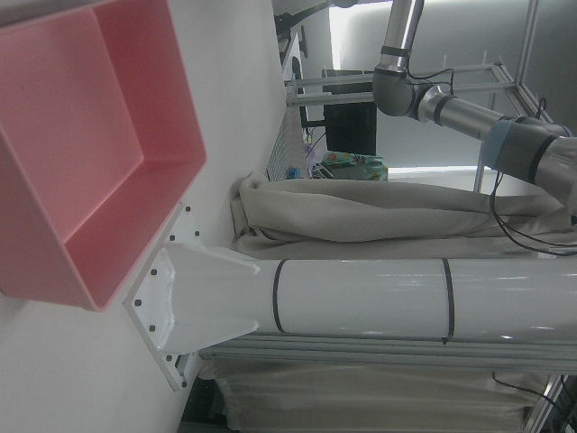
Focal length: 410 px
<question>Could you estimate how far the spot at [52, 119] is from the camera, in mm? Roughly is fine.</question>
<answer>From the lens, the spot at [52, 119] is about 460 mm away.</answer>
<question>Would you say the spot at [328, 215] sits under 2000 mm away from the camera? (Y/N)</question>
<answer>Y.</answer>
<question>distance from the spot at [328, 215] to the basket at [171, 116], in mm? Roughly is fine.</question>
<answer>A straight line from the spot at [328, 215] to the basket at [171, 116] would be 504 mm long.</answer>
